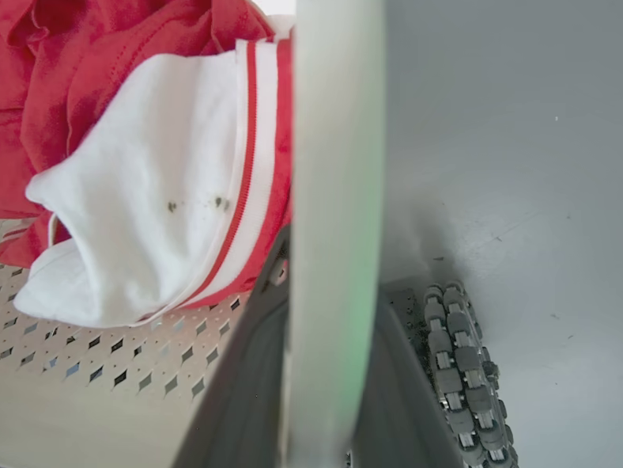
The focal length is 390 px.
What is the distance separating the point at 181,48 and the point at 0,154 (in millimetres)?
115

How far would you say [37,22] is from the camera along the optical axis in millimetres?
172

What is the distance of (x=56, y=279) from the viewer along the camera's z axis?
0.165 metres

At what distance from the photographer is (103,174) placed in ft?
0.497

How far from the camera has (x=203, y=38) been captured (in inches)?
7.06

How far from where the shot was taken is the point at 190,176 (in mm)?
161

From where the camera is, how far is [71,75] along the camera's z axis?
178 millimetres

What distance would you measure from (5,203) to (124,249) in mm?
107

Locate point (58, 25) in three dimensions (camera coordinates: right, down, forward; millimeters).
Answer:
(-120, -99, 177)

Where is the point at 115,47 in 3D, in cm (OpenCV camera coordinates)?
(-9.0, -8.5, 17.2)

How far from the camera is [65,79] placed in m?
0.179

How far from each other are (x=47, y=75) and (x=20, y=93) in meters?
0.024

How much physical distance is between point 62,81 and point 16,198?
7.3 centimetres

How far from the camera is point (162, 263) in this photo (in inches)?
6.53

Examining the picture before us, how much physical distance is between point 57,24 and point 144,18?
0.135ft

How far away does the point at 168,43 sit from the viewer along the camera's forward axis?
0.567 ft

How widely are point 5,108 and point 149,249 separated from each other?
0.118 meters

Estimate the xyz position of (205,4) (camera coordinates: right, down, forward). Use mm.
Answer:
(-52, -112, 184)
